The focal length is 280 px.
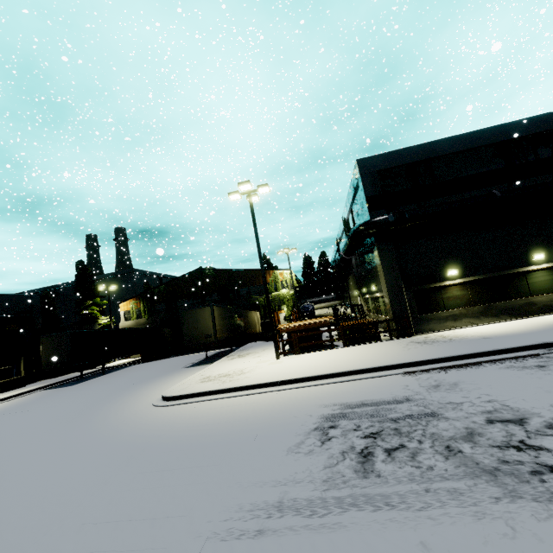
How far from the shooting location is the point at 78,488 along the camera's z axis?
5.77 metres

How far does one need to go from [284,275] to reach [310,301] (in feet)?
38.3

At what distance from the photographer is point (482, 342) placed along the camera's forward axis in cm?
1085

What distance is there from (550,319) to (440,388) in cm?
992

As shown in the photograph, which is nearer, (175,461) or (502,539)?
(502,539)

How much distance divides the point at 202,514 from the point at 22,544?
2.92 metres

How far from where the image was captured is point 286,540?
3.54 metres

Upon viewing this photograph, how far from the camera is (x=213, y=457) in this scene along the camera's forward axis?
605 cm

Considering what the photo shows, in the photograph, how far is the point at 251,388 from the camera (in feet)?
35.1

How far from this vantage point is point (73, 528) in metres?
4.52

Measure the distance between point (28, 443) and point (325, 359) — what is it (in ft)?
37.5

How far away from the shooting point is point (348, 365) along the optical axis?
36.4ft

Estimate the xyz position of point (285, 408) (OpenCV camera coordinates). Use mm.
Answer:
(271, 3943, 8273)

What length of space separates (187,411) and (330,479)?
6.62m

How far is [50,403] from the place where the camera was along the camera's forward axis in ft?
51.9

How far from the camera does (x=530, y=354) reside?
29.5ft

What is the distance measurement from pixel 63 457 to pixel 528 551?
32.4ft

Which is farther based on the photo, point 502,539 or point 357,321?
point 357,321

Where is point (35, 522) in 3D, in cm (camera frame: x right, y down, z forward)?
(-424, 433, 487)

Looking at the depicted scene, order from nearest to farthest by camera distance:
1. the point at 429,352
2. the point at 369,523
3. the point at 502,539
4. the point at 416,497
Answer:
1. the point at 502,539
2. the point at 369,523
3. the point at 416,497
4. the point at 429,352

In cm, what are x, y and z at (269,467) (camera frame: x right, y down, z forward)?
(-14, 364, 525)

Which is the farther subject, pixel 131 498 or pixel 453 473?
pixel 131 498

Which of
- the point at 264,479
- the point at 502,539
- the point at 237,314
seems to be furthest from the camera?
the point at 237,314
